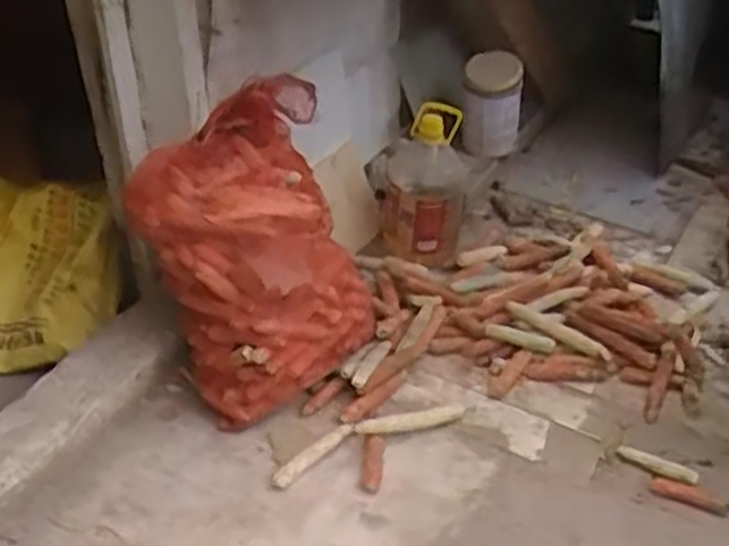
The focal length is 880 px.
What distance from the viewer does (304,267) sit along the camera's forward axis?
1442mm

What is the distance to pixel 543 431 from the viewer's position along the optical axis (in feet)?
5.031

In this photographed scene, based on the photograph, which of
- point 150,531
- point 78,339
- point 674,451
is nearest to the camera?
point 150,531

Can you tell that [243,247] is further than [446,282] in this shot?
No

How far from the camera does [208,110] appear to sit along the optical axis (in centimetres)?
155.4

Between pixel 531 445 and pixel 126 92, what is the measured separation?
0.929 metres

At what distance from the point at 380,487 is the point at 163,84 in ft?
2.567

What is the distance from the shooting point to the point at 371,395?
1.564 meters

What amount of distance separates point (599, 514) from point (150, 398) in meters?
0.801

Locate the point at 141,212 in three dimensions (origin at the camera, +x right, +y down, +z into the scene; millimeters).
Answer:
(-370, -101, 1453)

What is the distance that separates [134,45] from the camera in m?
1.493

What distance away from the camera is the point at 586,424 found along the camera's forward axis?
5.175 feet

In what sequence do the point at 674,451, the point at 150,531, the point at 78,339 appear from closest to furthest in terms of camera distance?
the point at 150,531 < the point at 674,451 < the point at 78,339

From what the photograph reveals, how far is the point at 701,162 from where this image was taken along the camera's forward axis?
6.366 feet

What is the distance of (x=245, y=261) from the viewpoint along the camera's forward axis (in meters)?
1.423

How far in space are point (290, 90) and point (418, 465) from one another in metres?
0.685

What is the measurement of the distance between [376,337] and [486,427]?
264mm

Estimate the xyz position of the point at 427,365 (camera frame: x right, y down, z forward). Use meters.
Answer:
(0.119, 0.174, 1.656)

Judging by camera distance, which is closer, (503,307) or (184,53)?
(184,53)

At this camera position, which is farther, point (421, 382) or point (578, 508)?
point (421, 382)

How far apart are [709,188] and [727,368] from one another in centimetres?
53.7

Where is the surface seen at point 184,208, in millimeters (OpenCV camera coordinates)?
(-297, -106, 1445)

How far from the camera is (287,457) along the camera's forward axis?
4.998ft
